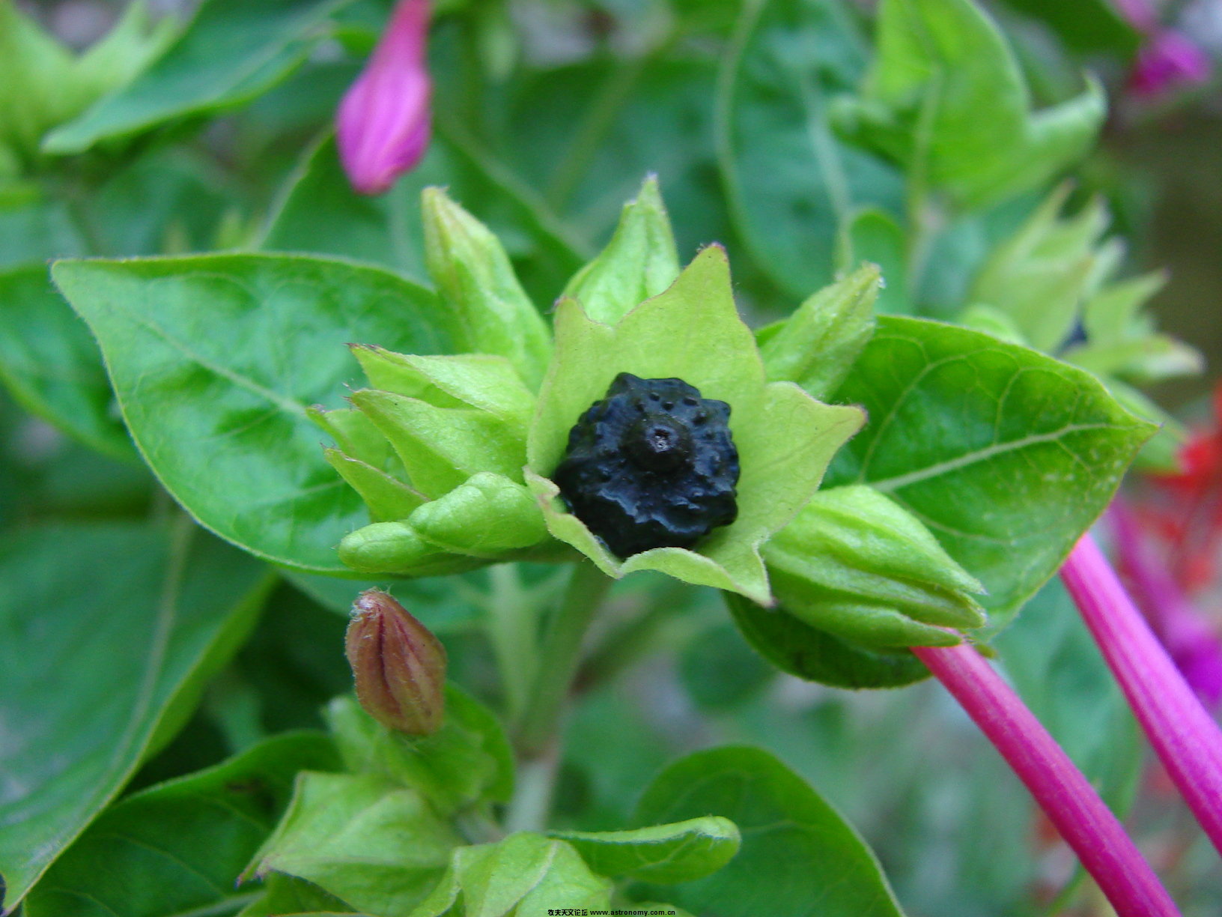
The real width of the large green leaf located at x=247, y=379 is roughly 0.6 inches.
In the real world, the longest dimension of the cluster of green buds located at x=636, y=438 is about 1.1 inches.
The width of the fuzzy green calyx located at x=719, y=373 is 0.5 inches.
